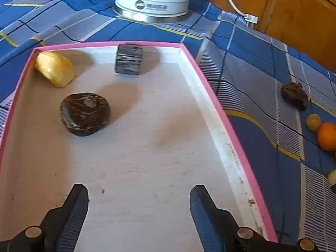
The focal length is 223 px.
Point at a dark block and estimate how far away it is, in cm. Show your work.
Pixel: (127, 59)
Opposite edges: (115, 58), (141, 61)
Span in pixels = sqrt((141 - 115)^2 + (61 - 58)^2) = 26 px
Real span ≈ 2.8 cm
Depth = focal length * real span / span in pixels = 223 * 2.8 / 26 = 24.0 cm
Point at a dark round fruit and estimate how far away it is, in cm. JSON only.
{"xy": [84, 114], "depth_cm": 18.4}
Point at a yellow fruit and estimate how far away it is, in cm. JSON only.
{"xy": [54, 68], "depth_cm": 22.1}
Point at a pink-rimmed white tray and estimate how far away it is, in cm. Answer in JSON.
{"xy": [213, 100], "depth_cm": 20.4}
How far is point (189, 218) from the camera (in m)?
0.158
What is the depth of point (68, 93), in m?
0.231
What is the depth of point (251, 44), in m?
0.372
